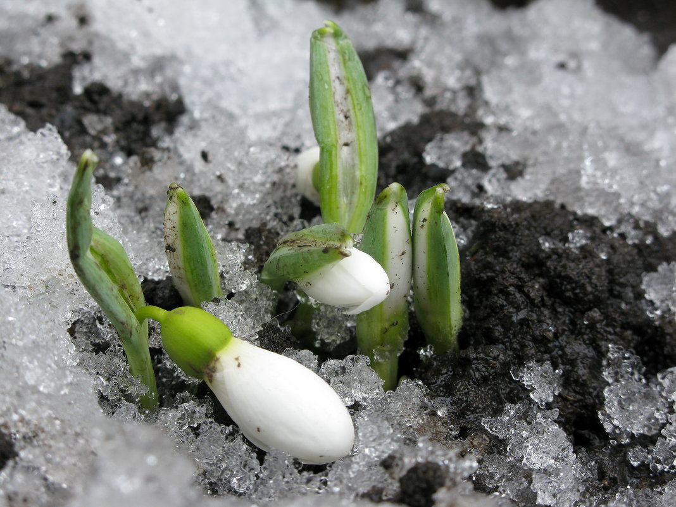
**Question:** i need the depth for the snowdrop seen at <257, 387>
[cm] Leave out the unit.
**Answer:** 10.5

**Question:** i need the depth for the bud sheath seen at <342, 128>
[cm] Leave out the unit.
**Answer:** 12.3

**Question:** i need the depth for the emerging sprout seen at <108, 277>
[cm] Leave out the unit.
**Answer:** 10.7

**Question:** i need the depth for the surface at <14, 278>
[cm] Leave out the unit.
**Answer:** 11.7

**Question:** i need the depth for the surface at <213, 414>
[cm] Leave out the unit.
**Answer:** 11.6

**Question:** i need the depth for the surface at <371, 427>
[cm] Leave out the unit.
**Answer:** 11.1

